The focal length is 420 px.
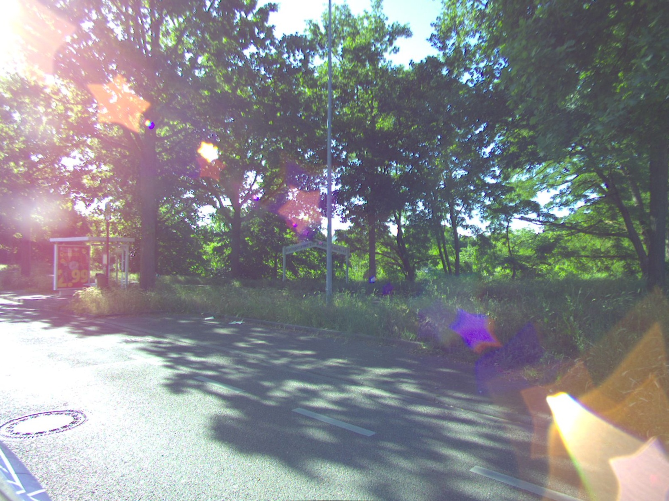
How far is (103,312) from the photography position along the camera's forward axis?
1156 cm

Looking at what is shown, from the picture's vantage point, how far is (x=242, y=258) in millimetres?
25720

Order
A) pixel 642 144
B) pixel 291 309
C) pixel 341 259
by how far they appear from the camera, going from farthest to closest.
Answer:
pixel 341 259
pixel 291 309
pixel 642 144

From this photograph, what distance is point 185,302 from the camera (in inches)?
491

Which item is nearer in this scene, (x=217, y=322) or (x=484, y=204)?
(x=217, y=322)

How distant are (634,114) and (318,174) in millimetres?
21640

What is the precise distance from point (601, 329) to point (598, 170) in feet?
59.3

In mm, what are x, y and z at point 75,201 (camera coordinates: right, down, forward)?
(-16591, -3087, 26639)

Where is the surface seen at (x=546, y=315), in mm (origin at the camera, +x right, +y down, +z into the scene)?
(3238, 965, 6384)

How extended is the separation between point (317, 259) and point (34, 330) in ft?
68.5

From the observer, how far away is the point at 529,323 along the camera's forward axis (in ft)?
20.9

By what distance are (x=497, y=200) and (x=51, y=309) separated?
19.9 m

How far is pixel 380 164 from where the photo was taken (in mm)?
13619

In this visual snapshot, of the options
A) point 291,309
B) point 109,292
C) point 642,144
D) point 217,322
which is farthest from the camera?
point 109,292

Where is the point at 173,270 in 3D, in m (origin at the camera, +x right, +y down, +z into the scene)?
(-12.17, 1.49, 31.48)

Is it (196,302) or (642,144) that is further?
(196,302)

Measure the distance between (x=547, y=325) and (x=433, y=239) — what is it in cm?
1314

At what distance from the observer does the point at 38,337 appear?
883 cm

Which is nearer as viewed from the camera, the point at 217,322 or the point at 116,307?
the point at 217,322

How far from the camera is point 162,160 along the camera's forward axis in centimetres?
1545

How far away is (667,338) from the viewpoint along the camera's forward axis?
5073 mm

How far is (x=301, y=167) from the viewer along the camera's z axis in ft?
38.7

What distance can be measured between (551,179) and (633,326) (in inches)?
933
